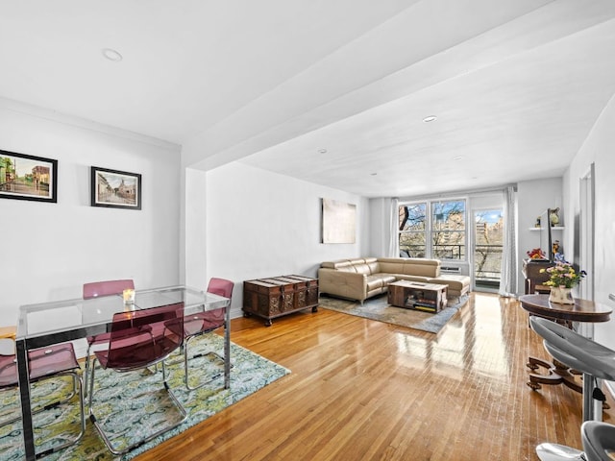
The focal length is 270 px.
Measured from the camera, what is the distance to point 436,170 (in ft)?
15.7

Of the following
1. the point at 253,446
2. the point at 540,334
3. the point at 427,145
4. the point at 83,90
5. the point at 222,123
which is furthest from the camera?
the point at 427,145

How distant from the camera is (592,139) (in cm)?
297

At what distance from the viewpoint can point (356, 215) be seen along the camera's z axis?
24.6 ft

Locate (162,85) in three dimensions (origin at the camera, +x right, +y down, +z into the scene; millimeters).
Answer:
(-1221, -1221, 2260)

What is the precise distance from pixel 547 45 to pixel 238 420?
3.28 m

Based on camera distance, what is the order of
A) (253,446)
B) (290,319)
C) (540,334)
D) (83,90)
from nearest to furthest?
(540,334) < (253,446) < (83,90) < (290,319)

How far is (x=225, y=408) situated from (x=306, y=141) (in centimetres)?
293

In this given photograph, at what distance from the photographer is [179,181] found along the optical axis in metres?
3.73

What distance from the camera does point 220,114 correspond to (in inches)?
109

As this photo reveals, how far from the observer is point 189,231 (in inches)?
144

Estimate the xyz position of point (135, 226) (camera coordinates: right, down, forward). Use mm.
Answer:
(-2122, -54, 3312)

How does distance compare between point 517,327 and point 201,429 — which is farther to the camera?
point 517,327

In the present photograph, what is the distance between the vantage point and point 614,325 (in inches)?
86.5

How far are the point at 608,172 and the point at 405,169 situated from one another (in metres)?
2.64

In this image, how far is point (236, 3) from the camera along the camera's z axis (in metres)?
1.45

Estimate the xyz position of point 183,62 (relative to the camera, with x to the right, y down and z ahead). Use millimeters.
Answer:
(-908, -1224, 1954)

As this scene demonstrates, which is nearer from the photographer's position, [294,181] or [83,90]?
[83,90]

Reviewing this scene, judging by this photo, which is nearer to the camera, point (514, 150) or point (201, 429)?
point (201, 429)

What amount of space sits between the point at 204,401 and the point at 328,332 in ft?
6.36

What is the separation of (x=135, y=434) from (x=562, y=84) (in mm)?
4073

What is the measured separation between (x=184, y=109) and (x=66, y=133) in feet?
4.37

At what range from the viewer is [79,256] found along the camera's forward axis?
2.88 m
